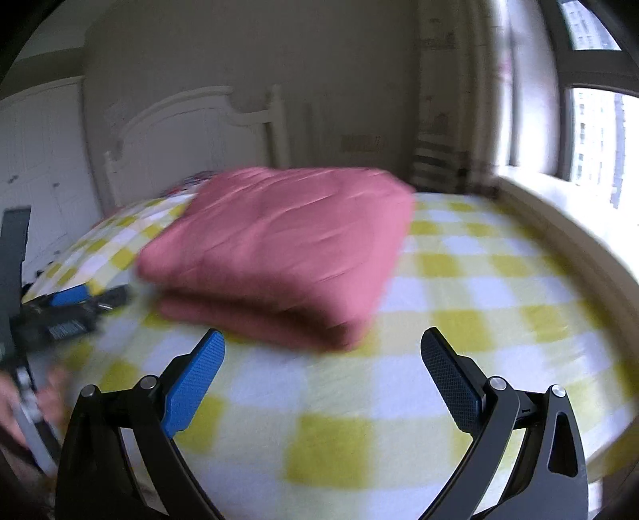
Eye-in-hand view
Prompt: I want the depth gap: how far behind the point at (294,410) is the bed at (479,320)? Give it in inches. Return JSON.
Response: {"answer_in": 2.0}

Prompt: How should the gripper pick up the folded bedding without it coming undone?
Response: Grip several layers together and lift slowly.

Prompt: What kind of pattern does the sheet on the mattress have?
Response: It has a checked pattern of yellow and white squares.

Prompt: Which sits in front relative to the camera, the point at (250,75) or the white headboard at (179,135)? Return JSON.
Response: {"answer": "point at (250,75)"}

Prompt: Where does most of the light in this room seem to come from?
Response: Daylight appears to come in through the window on the right.

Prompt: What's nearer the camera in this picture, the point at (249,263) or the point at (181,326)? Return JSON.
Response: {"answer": "point at (249,263)"}

